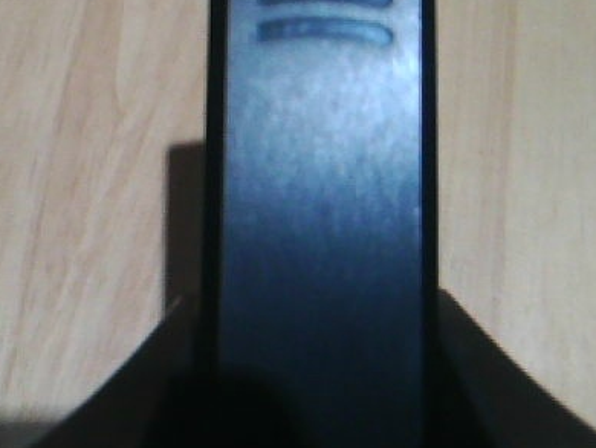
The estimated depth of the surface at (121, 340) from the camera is 7 inches.
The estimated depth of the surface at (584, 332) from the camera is 7 inches.
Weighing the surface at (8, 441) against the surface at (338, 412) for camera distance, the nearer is the surface at (338, 412).
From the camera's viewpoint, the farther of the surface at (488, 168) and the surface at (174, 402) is the surface at (488, 168).
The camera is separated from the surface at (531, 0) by 8 inches.
